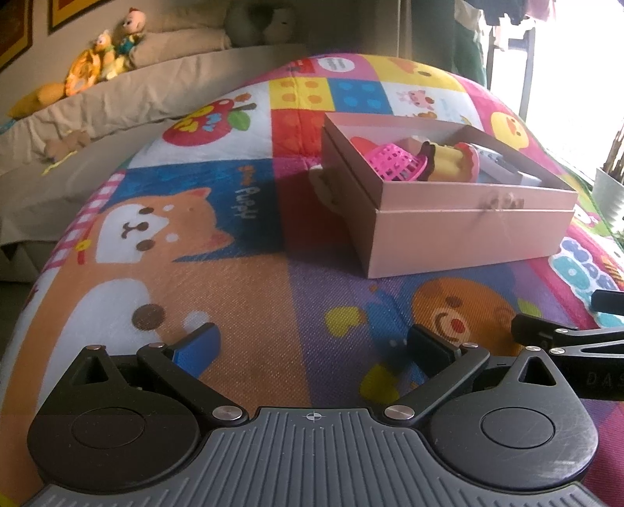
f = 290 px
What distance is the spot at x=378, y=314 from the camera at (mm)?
166

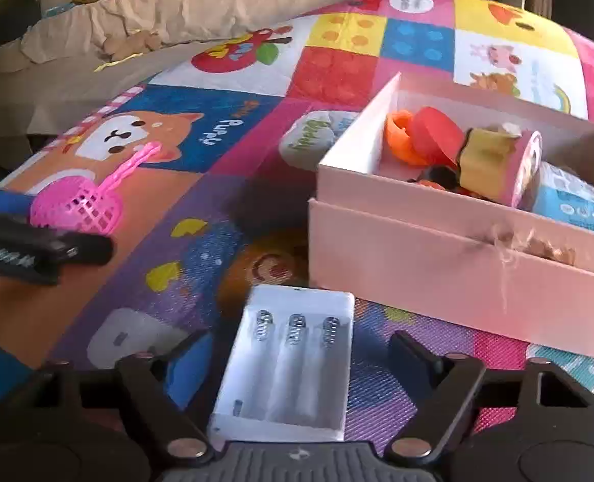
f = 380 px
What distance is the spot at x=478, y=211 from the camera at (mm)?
133

